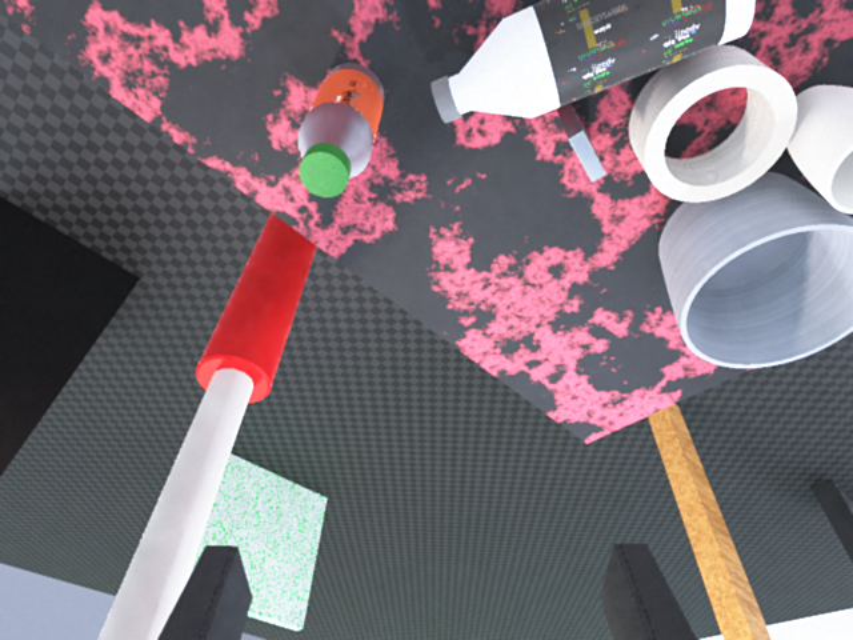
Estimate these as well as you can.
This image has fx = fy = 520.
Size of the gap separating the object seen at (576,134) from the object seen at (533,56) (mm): 15
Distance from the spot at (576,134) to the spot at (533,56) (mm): 66
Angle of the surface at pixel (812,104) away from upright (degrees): 10
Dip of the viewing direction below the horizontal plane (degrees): 47
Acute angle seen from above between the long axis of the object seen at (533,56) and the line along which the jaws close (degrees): 23
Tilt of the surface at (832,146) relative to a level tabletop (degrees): 89
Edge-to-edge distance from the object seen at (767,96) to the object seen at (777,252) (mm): 12
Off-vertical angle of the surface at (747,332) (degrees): 6
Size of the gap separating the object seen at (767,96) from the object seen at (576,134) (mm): 30
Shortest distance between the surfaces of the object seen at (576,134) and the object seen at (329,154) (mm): 138
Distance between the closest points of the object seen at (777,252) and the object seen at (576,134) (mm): 102
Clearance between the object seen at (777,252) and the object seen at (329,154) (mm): 269
